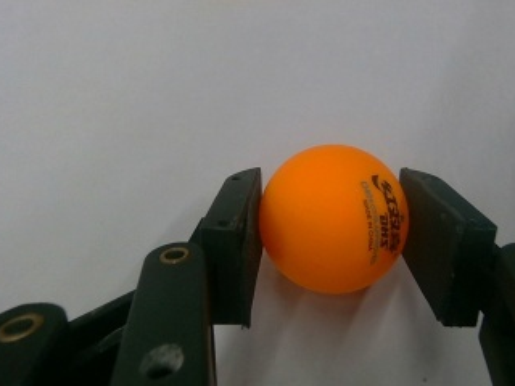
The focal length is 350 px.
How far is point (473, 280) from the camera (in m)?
0.07
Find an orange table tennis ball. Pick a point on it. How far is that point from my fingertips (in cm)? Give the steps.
Where the fingertips would meet: pixel (326, 213), depth ≈ 11.2 cm
Orange table tennis ball: pixel (333, 209), depth ≈ 7.2 cm
Ahead = object depth - fingertip depth = 7.2 - 11.2 = -4.0 cm
Right of the fingertips ≈ -0.2 cm
Down from the fingertips ≈ -0.3 cm
Straight-line distance = √(ahead² + right² + down²) = √((-4.0)² + (-0.2)² + (-0.3)²) = 4.0 cm
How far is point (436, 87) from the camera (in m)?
0.16
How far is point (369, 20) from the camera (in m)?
0.18
